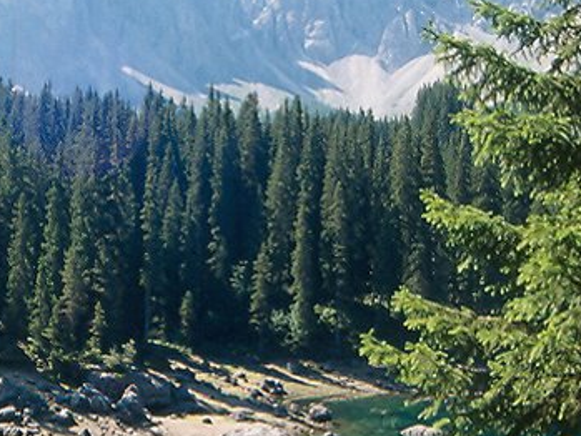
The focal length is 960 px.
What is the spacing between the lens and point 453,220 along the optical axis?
10046 millimetres

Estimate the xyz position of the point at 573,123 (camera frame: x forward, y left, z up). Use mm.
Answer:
(9777, -2840, 940)

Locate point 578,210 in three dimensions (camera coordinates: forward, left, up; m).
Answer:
(9.36, -2.78, 0.07)

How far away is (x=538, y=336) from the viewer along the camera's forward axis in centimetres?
910

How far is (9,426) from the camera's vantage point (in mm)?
55698

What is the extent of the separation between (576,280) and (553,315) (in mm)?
653

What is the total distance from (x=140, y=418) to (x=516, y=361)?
5332 centimetres

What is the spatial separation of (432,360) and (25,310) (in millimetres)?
66856

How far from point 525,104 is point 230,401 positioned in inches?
2303

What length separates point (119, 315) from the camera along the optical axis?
2986 inches

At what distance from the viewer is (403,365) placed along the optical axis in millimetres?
9987

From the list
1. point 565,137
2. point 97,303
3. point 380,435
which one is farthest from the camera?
point 97,303

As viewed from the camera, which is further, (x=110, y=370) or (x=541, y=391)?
(x=110, y=370)

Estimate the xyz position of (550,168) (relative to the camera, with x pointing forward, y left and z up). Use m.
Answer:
(9.32, -2.49, 0.47)

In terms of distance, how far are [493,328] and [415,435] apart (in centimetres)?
5033

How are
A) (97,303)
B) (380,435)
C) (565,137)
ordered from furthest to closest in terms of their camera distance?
(97,303) → (380,435) → (565,137)

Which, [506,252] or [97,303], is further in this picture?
[97,303]

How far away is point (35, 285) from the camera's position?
240ft

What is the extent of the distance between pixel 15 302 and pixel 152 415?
16.3 m

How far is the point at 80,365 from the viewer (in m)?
67.6

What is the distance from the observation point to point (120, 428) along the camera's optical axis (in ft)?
192

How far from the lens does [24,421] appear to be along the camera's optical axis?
5709 centimetres

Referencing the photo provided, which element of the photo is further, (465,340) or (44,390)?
(44,390)
